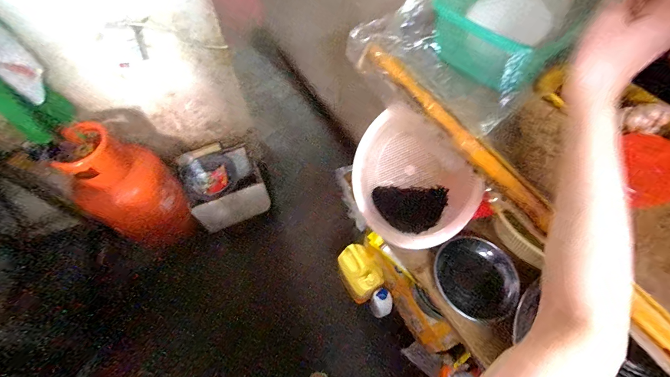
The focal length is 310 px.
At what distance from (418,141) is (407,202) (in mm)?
153

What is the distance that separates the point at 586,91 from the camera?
0.280 metres

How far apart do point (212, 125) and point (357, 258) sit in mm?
852

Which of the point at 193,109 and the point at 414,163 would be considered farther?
the point at 193,109

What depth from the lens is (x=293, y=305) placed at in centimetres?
145.8

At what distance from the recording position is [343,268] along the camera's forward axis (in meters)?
1.232

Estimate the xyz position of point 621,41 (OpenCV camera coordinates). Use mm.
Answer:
(256, -131, 273)

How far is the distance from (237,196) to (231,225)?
14.3cm

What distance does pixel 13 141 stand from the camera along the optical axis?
954 mm

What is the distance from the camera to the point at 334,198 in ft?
5.392

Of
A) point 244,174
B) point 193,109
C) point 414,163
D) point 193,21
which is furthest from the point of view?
point 244,174

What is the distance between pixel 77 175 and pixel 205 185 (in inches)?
18.94

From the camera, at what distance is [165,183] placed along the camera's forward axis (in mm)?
1240

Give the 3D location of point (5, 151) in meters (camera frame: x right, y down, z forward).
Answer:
(-1.002, -0.113, 0.928)

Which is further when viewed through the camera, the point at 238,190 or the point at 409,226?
the point at 238,190

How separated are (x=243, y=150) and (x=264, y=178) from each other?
203mm

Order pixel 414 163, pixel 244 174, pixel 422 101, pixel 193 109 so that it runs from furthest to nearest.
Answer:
pixel 244 174
pixel 193 109
pixel 414 163
pixel 422 101

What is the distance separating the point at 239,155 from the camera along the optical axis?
1503 mm

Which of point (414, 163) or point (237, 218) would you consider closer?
point (414, 163)

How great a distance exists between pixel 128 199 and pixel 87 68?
1.390 feet

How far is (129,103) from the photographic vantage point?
108.7 centimetres

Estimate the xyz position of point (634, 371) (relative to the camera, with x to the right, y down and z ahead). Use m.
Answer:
(0.487, 0.297, 0.497)

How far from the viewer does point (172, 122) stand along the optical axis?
1232 millimetres
